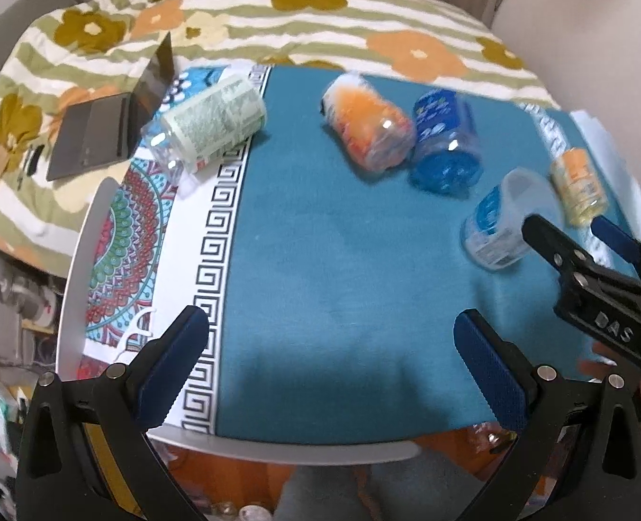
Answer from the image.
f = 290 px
the surface at (x=184, y=331)/the surface at (x=542, y=266) farther from lens ... The surface at (x=542, y=266)
camera range to the surface at (x=211, y=289) ... 217 mm
estimated 3D distance, the surface at (x=229, y=277) to the surface at (x=277, y=125) ... 163 mm
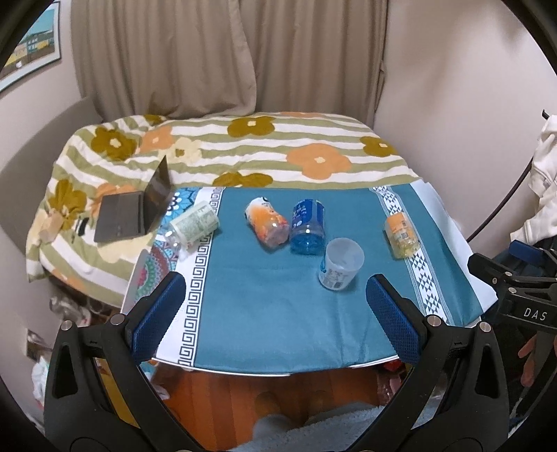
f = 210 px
the surface at (x=156, y=76)/the surface at (x=133, y=345) farther from lens ... The surface at (x=156, y=76)
camera range to the surface at (x=344, y=194) ... 519 mm
estimated 3D distance, the surface at (x=415, y=90) to the surface at (x=344, y=194) ... 1018 mm
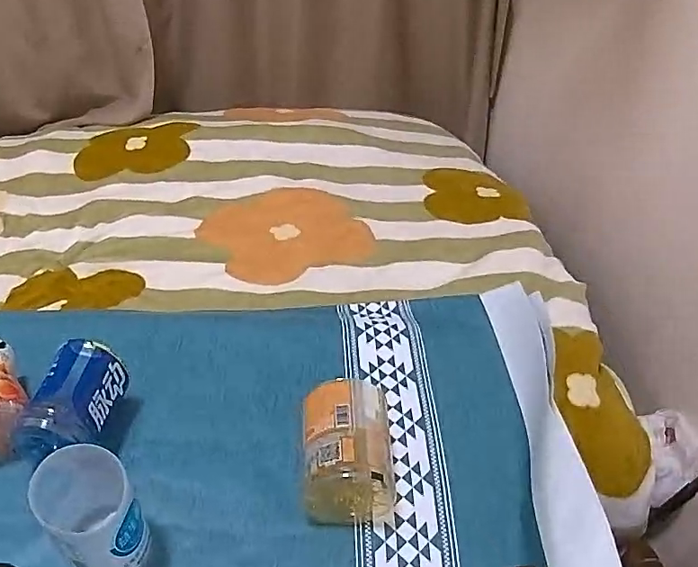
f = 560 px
the surface at (x=476, y=67)/the surface at (x=34, y=76) farther from lens ... The surface at (x=476, y=67)
camera range to the surface at (x=24, y=443) ... 321 mm
estimated 3D distance, the surface at (x=583, y=21) to the surface at (x=305, y=110) ... 728 mm
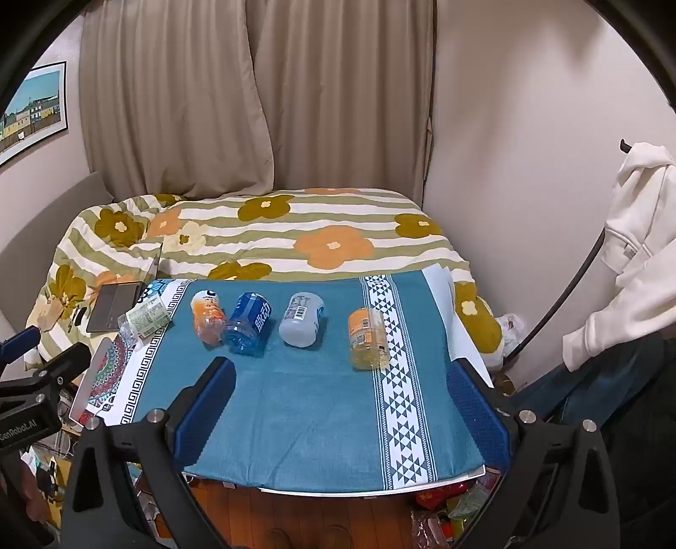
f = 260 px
the surface at (x=188, y=448)/the surface at (x=237, y=226) farther from lens ... The surface at (x=237, y=226)
camera range to the surface at (x=414, y=85) ... 1123 mm
estimated 3D distance, the surface at (x=301, y=372) to the surface at (x=237, y=226) ... 906 mm
